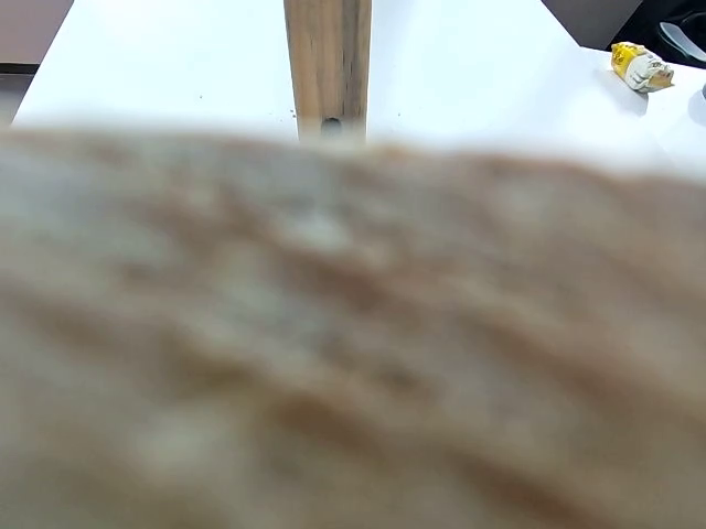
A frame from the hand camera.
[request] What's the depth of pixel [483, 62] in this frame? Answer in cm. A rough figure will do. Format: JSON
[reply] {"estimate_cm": 45}
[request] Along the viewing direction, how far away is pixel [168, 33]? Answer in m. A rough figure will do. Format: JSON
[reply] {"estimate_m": 0.39}
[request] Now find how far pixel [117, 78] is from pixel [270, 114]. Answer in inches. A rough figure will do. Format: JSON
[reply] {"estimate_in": 6}
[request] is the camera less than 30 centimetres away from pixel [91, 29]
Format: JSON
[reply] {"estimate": false}
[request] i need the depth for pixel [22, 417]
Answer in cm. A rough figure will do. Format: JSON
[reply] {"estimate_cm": 10}
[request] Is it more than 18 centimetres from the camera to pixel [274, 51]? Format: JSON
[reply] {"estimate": true}
